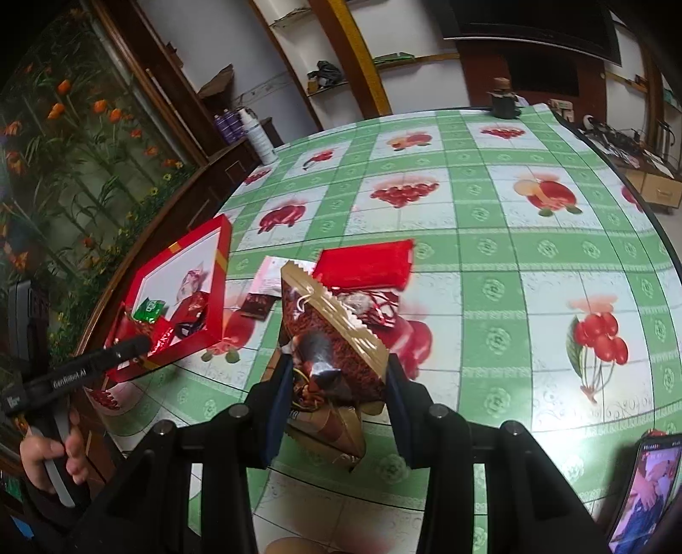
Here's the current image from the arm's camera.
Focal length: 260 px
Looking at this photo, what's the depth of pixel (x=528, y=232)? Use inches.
About 8.4 in from the camera.
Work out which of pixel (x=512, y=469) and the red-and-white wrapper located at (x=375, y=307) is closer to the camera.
Pixel (x=512, y=469), I think.
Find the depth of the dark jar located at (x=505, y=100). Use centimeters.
The depth is 34.3 cm.
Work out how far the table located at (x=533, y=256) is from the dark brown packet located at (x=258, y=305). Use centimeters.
The distance is about 29.3 cm.
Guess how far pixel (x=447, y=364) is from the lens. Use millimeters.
The camera is 182 mm from pixel (x=447, y=364).
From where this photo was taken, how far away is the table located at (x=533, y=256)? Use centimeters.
19.8 cm, roughly.
